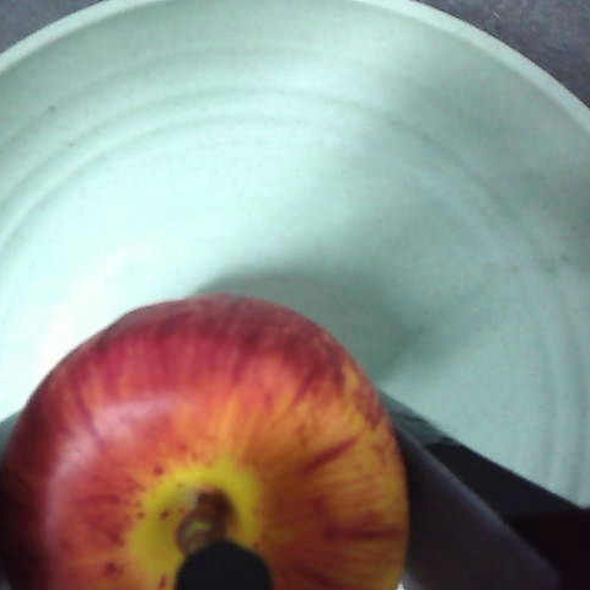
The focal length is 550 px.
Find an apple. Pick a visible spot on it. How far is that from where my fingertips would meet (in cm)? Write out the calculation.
Where the fingertips would meet: pixel (214, 400), depth ≈ 13.4 cm
Apple: pixel (205, 443), depth ≈ 7.8 cm
Ahead = object depth − fingertip depth = 7.8 − 13.4 = -5.6 cm
Right of the fingertips ≈ -0.1 cm
Down from the fingertips ≈ -0.5 cm
Total distance = √(ahead² + right² + down²) = √((-5.6)² + (-0.1)² + (-0.5)²) = 5.6 cm
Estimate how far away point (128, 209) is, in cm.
13.9
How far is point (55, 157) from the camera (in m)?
0.13
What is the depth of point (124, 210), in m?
0.14
